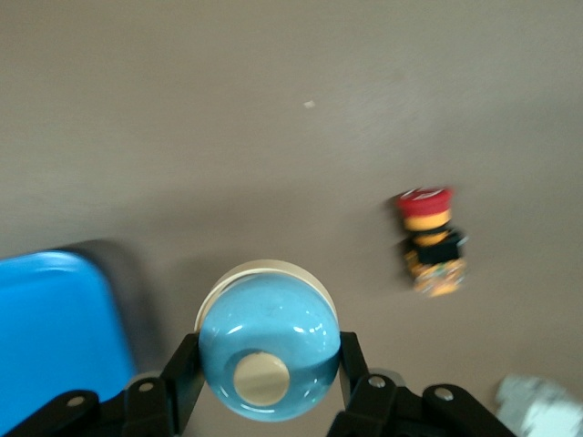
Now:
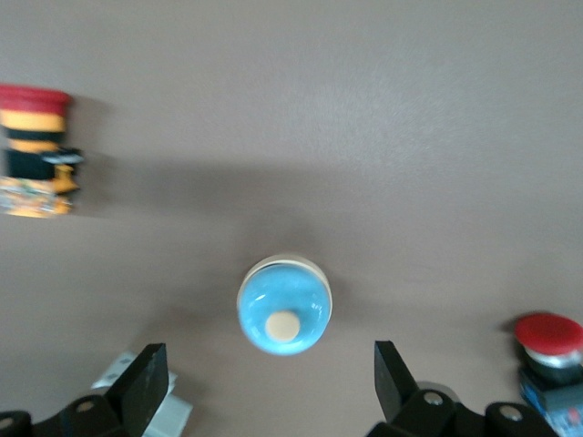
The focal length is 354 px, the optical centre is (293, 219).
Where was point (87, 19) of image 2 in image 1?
[429, 129]
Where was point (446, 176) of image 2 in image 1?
out of view
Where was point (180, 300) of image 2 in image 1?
[538, 320]
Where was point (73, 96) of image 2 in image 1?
[427, 190]
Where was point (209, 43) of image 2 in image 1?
[526, 115]
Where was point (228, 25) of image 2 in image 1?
[537, 97]
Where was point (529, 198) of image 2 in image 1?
out of view
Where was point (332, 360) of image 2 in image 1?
out of view
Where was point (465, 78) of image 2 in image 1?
out of view
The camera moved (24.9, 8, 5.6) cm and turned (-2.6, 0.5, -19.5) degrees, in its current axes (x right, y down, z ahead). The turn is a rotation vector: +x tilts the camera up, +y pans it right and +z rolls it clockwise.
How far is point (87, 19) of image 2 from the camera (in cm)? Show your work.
In image 1: (429, 129)
Lens distortion: small
With the camera's turn undone = (429, 129) rotated by (2.6, -0.5, 19.5) degrees = (452, 163)
Disparity in x = 452 - 87 = 365 px
Pixels from centre = 452 - 293 = 159 px
Depth = (focal length · move right - pixels from centre · move ahead) / disparity = (354 · 24.9 - 159 · 5.6) / 365 = (8814.6 - 890.4) / 365 = 7924.2 / 365 = 21.7 cm
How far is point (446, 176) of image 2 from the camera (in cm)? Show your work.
In image 1: out of view, so can't triangulate
Depth ≈ 22.7 cm
